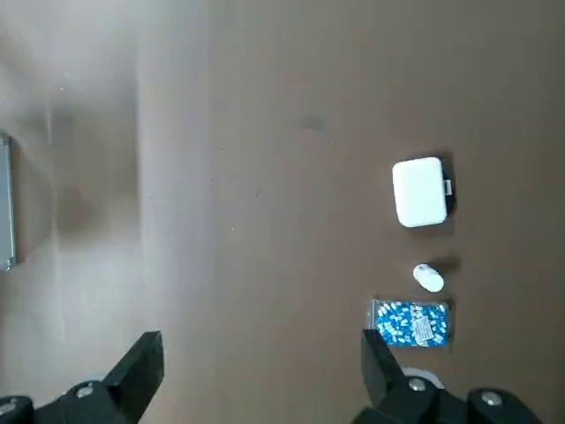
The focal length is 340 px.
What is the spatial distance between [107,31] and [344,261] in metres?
0.566

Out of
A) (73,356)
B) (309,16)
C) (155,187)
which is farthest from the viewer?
(73,356)

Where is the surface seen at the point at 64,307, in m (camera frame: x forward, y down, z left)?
(0.642, 0.179, 0.416)

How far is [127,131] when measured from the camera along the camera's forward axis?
1.946 ft

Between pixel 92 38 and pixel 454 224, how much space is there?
0.694 meters

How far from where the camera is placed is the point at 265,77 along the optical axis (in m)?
0.569

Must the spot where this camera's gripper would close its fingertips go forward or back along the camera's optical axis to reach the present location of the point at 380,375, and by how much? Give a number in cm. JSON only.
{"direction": "back", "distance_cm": 4.7}

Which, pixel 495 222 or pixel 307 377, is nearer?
pixel 495 222

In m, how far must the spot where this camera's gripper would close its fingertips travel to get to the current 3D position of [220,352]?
0.529

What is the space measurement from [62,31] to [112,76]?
0.113 meters

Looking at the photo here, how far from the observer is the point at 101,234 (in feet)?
2.032

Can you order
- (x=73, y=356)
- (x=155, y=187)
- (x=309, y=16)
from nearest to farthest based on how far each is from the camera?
(x=309, y=16), (x=155, y=187), (x=73, y=356)

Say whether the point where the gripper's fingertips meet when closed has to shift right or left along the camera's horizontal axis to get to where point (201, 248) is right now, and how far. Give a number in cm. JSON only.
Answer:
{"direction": "left", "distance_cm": 13.8}

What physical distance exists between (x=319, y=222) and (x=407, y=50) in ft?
1.034

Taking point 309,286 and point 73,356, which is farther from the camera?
point 73,356

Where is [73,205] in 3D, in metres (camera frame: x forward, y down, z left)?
(0.616, -0.015, 0.381)

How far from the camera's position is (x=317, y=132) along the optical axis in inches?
22.65

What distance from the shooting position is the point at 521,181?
22.28 inches

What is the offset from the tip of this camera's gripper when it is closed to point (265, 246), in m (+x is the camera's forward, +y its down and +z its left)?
(0.448, 0.003, 0.024)

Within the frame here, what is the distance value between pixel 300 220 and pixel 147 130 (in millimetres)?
308

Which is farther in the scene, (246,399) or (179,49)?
(246,399)

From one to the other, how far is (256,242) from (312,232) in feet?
0.326

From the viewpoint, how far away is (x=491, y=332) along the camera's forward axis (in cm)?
59.9

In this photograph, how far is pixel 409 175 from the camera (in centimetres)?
54.4

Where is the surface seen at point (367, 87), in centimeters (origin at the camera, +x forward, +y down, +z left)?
(56.2, -20.7, -13.9)

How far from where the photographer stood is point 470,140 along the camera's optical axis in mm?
563

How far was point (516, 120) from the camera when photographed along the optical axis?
0.555 meters
